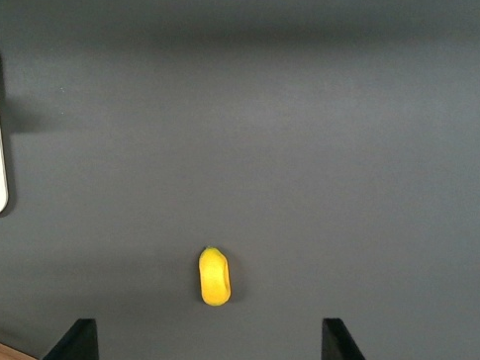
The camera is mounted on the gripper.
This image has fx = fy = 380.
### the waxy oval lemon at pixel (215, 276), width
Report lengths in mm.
44

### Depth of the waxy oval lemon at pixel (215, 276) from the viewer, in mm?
537

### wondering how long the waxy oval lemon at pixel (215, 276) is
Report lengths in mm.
87

